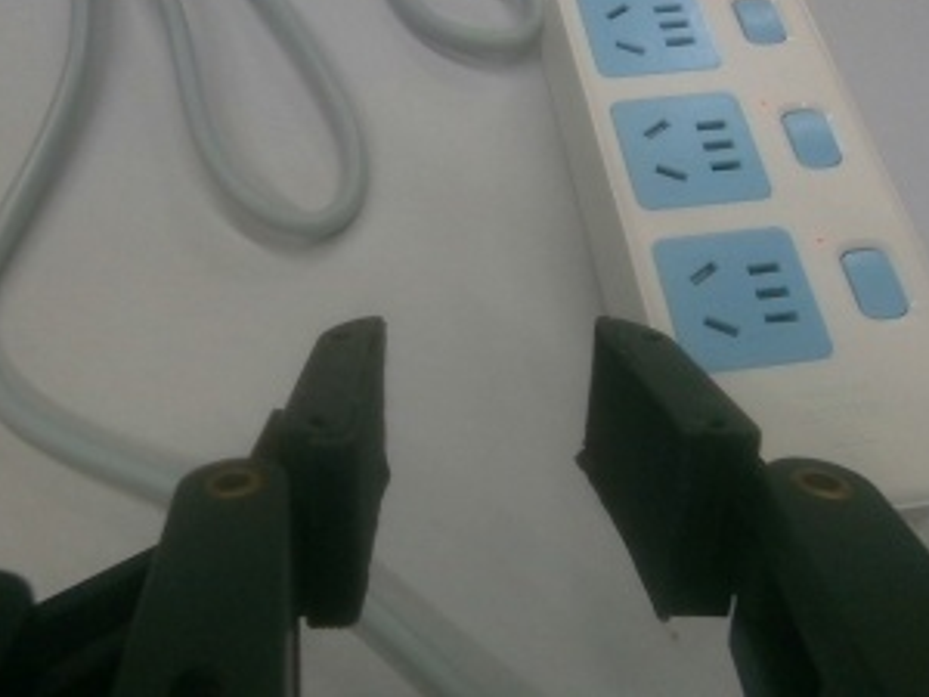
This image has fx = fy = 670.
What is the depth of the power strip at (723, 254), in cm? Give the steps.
True span: about 7.6 cm
Edges: (608, 310), (887, 177)
Apparent span = sqrt((887 - 608)^2 + (310 - 177)^2) = 309 px
Depth = focal length * true span / apparent span = 670 * 7.6 / 309 = 16.5 cm
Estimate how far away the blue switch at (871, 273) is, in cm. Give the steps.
True span: about 1.7 cm
Edges: (861, 249), (889, 318)
Apparent span = sqrt((889 - 861)^2 + (318 - 249)^2) = 74 px
Depth = focal length * true span / apparent span = 670 * 1.7 / 74 = 15.4 cm
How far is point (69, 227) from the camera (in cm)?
19.5
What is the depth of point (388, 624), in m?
0.152
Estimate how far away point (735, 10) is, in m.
0.189
